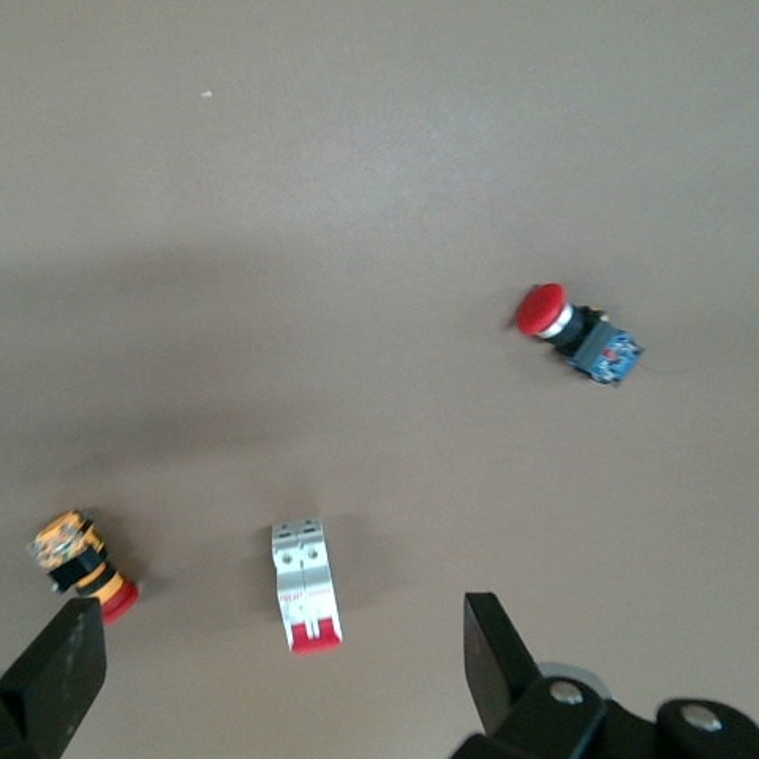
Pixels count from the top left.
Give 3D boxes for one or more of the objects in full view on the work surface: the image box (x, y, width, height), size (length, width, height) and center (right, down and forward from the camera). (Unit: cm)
1. white circuit breaker: [272, 519, 70, 136]; [6.6, 3.5, 6.7]; [-5.0, 13.4, 41.3] cm
2. red emergency stop button: [515, 283, 56, 54]; [3.5, 2.2, 3.3]; [10.7, -4.5, 41.3] cm

